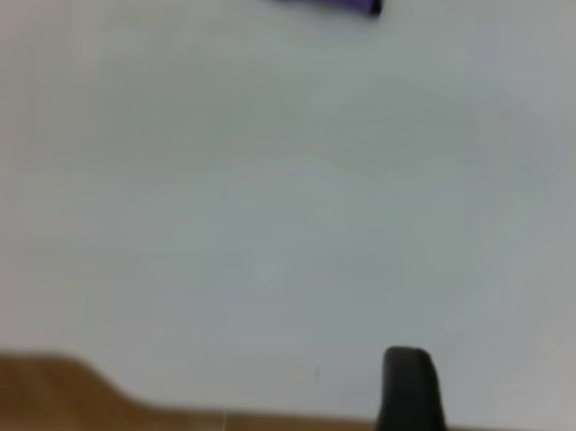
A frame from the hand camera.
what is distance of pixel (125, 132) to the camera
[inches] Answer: 18.9
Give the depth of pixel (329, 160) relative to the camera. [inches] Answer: 18.7
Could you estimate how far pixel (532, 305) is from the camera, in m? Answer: 0.450
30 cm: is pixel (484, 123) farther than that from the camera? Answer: yep
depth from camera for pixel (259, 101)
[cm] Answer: 48.4
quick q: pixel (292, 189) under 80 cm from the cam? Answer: yep
